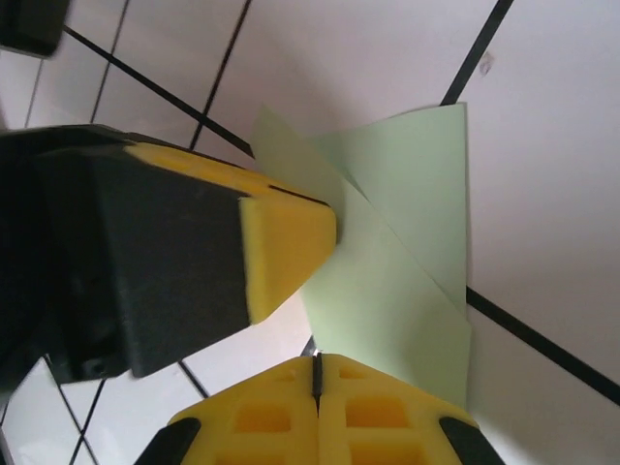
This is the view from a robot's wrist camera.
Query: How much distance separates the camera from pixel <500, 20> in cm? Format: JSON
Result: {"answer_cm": 10.1}
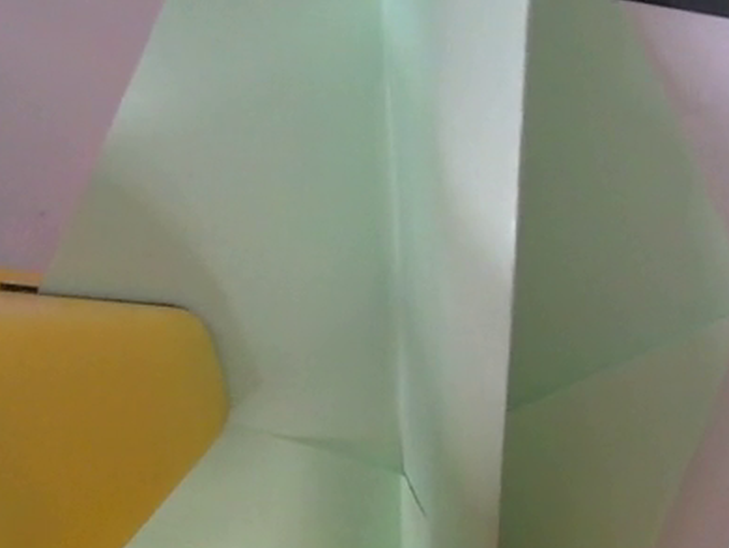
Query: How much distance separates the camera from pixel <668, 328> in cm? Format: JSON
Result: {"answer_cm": 9.2}
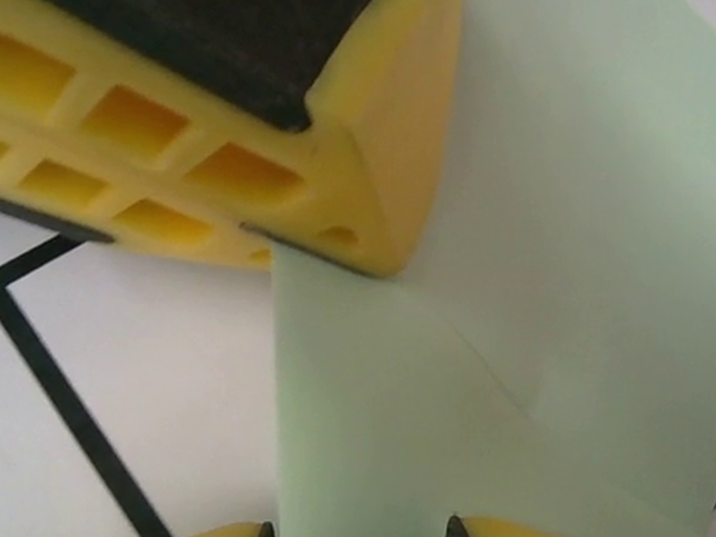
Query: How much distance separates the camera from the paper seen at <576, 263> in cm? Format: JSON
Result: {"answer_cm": 12.8}
